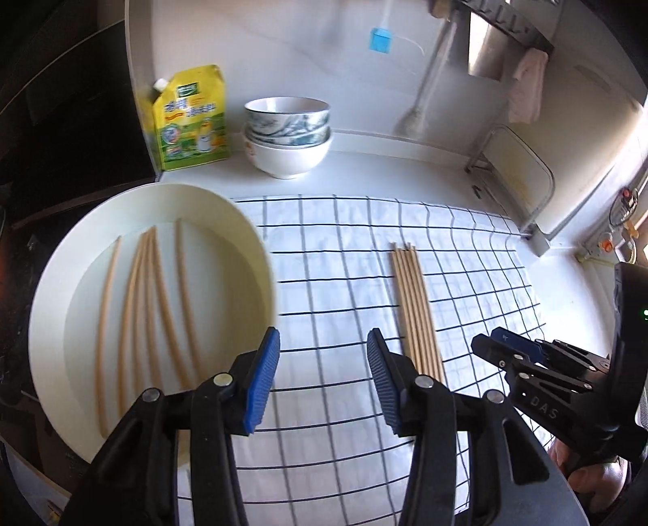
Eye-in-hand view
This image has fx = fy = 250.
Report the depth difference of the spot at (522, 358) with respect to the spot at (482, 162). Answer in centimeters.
Around -36.2cm
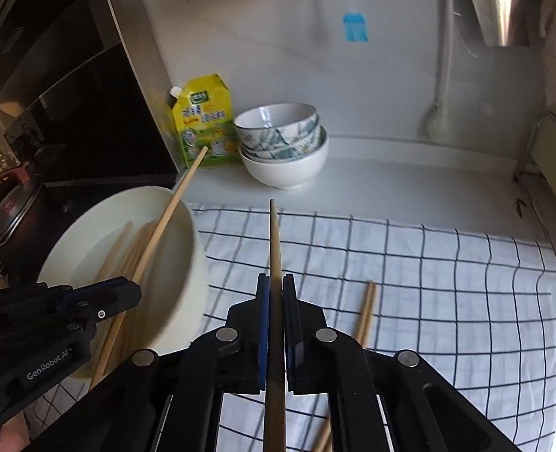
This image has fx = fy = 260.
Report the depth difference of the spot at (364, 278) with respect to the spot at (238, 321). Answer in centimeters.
Around 19.7cm
